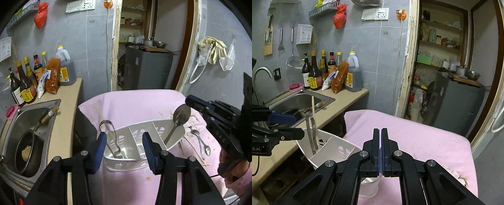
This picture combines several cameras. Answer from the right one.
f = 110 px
Find how much deeper pixel (434, 74) is than the caddy at pixel (334, 147) in this image. Roughly is fine. Say it as you would aloud.

One hundred forty-six centimetres

Pixel (365, 82) — depth? Roughly is fine. Say it as you would aloud.

Seventy-three centimetres

how far away is pixel (352, 54) from the camera in this shot
Roughly is fine. Say it as you would aloud.

Sixty centimetres

Which is nearest the camera out of pixel (307, 77) and pixel (354, 16)?

Pixel (354, 16)

